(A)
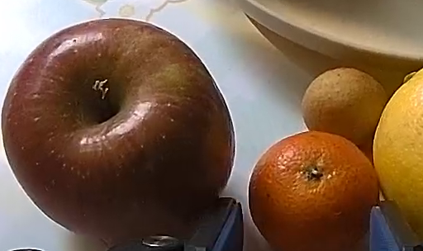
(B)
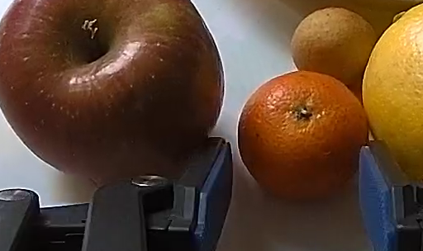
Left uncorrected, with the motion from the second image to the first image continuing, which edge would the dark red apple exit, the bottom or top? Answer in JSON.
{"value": "bottom"}
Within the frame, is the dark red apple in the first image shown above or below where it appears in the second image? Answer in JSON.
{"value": "below"}
